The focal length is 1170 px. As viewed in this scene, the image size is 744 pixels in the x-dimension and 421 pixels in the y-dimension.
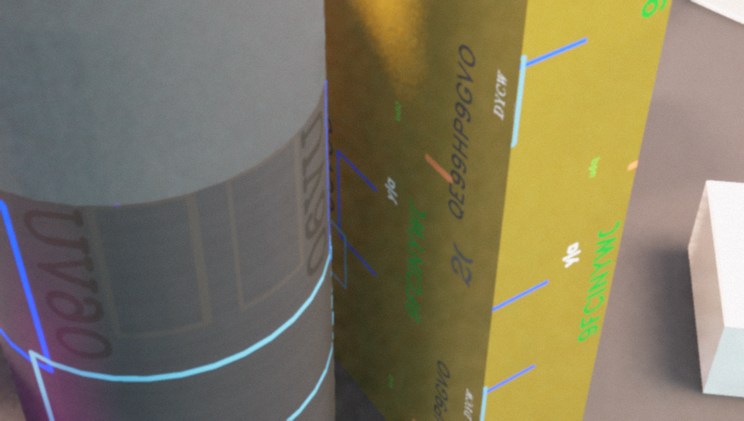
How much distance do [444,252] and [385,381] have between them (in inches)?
3.02

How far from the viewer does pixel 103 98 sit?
0.183 meters

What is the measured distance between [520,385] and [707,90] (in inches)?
8.65

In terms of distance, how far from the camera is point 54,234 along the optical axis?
205mm

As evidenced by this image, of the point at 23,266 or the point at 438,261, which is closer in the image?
the point at 23,266

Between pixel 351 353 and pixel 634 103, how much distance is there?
140 mm

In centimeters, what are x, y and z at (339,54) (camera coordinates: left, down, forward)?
(0.8, -3.7, 28.1)

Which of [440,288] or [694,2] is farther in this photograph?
[694,2]

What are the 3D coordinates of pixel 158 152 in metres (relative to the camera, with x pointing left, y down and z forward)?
(0.035, -0.010, 0.193)

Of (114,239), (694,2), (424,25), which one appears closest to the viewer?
(114,239)

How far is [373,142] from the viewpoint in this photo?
0.931 feet

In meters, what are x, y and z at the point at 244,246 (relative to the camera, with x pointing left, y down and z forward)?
(0.024, 0.007, 0.217)

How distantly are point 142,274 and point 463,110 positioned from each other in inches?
2.94

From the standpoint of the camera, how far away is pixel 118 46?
0.177 metres

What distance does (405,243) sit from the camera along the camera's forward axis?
29.0 centimetres

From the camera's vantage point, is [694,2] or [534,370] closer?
[534,370]

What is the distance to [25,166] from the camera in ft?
0.639

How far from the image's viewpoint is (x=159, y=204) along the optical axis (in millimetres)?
201

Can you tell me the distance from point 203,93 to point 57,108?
23 mm

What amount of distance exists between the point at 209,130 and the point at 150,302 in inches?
1.57

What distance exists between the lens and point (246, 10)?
7.28 inches

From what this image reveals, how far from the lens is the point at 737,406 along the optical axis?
35.5 cm

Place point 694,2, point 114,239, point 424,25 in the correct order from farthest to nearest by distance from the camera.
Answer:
point 694,2 → point 424,25 → point 114,239
